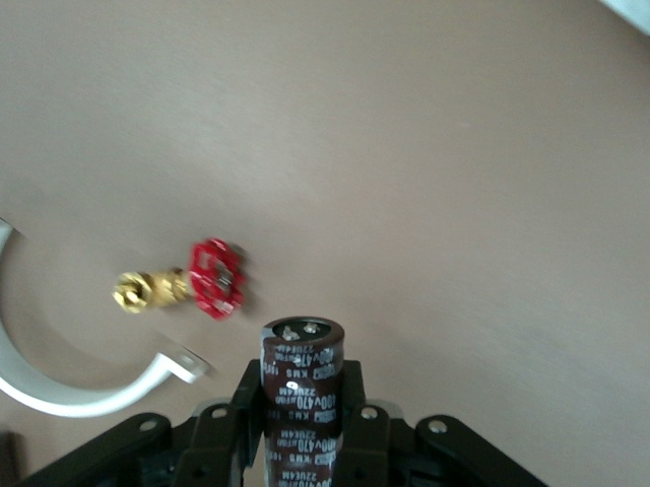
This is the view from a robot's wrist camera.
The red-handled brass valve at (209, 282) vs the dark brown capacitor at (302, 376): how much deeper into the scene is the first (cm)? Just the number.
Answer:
10.4
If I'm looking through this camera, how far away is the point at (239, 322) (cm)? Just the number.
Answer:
28.1
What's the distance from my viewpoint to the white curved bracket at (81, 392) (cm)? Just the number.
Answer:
28.9
